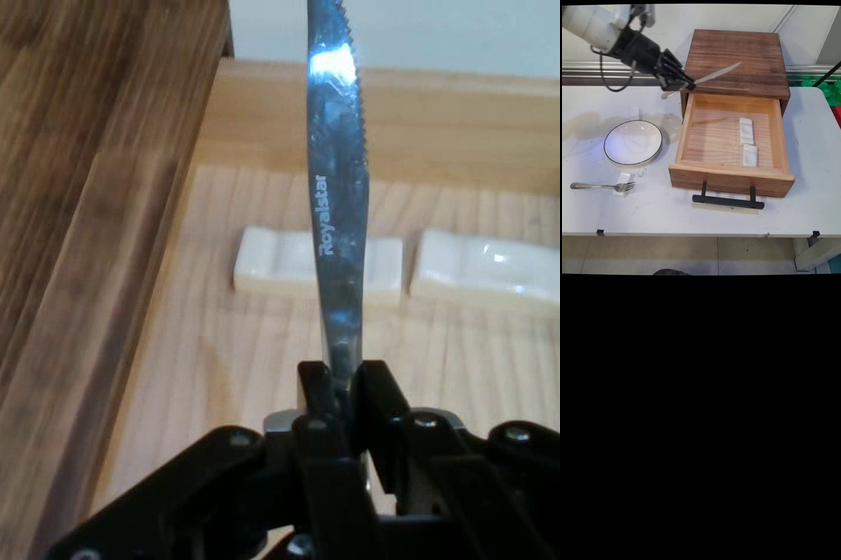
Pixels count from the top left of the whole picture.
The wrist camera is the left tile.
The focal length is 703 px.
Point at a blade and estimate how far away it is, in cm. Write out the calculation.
Position in the image: (334, 212)
Opposite edges: (311, 199), (368, 195)
Span in the image = √((368 - 311)² + (199 - 195)²) = 57 px
Physical span ≈ 1.4 cm
Depth = focal length × physical span / span in the image = 703 × 1.4 / 57 = 17.3 cm
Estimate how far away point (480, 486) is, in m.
0.106
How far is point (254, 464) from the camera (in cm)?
12.9
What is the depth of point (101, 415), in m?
0.317
